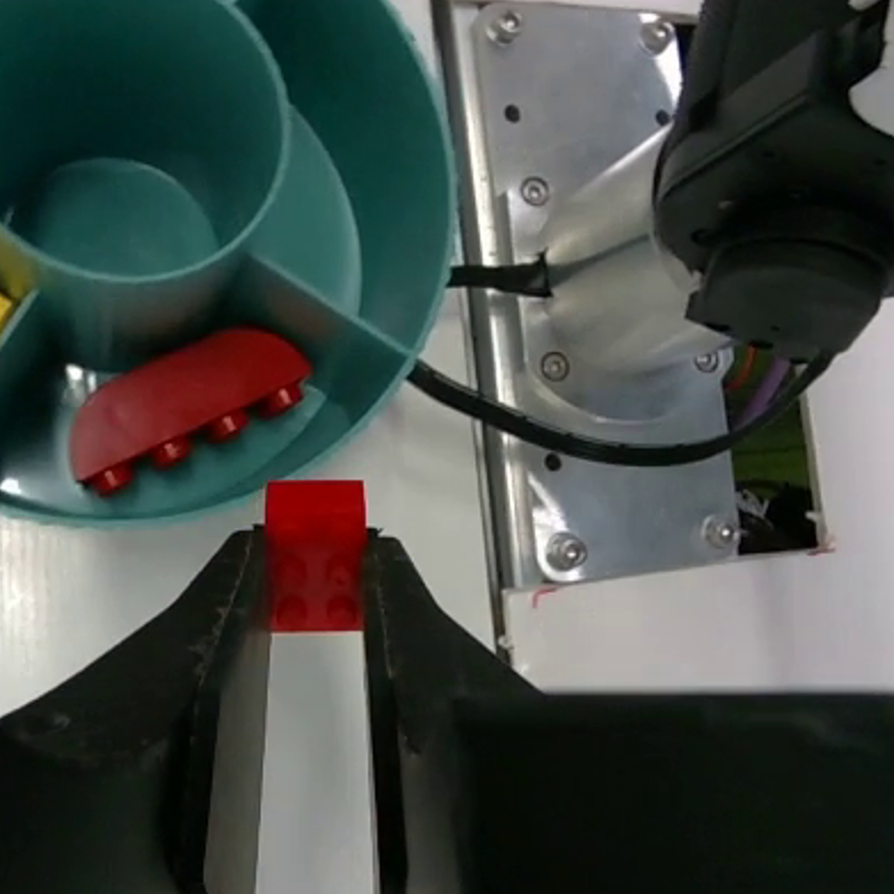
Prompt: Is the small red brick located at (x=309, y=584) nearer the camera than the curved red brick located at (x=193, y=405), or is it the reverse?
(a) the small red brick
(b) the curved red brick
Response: (a) the small red brick

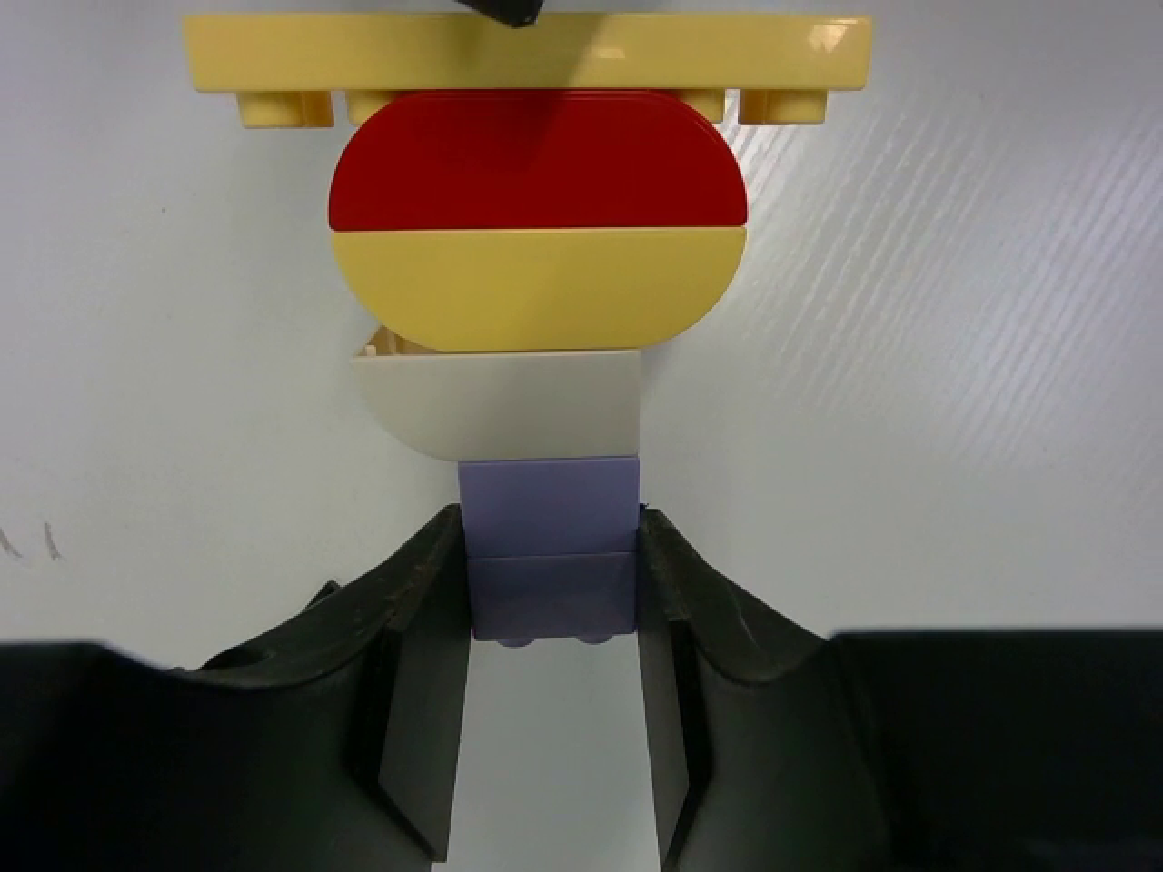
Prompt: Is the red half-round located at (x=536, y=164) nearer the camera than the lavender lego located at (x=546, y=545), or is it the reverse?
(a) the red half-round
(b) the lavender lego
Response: (a) the red half-round

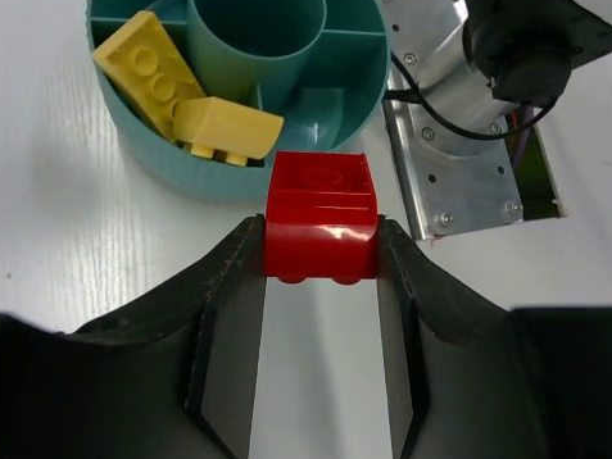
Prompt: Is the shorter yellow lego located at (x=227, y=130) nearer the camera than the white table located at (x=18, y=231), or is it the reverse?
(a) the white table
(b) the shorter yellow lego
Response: (b) the shorter yellow lego

